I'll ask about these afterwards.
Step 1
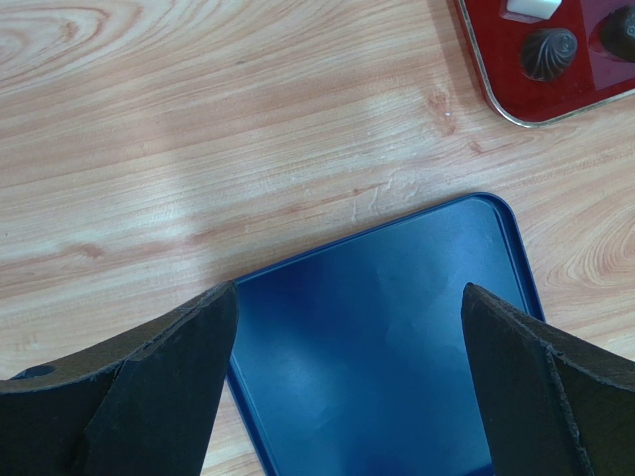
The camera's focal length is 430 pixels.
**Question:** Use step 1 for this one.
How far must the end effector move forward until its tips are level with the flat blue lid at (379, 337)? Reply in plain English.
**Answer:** The axial distance from the jaws to the flat blue lid at (379, 337) is 0.041 metres.

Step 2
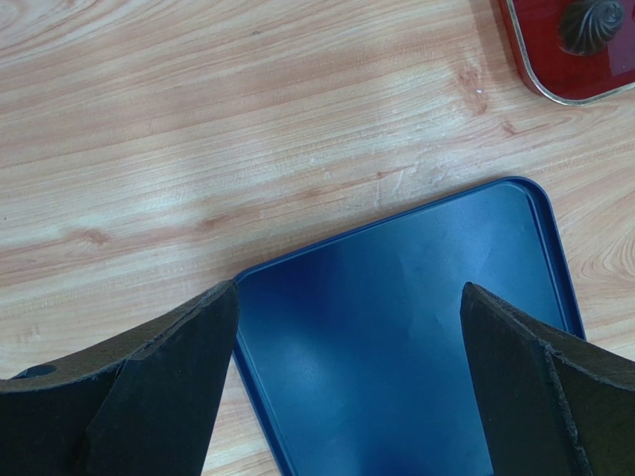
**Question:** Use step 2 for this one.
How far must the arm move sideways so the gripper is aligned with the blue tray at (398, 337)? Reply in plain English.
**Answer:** The left-right offset of the blue tray at (398, 337) with respect to the end effector is 0.027 metres to the right.

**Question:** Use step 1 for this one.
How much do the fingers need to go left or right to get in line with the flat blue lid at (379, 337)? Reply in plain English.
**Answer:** The off-center distance of the flat blue lid at (379, 337) from the gripper centerline is 0.017 metres to the right.

